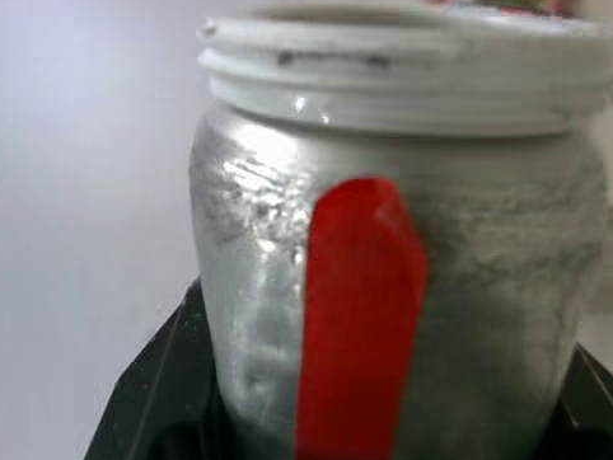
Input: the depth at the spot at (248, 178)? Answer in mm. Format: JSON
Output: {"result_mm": 57}
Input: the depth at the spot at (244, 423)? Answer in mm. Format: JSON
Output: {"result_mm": 60}
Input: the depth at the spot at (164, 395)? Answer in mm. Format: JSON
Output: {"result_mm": 60}
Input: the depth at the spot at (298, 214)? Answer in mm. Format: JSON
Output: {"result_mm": 55}
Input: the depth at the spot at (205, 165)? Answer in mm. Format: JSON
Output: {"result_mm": 61}
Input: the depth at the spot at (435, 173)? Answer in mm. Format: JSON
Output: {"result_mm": 55}
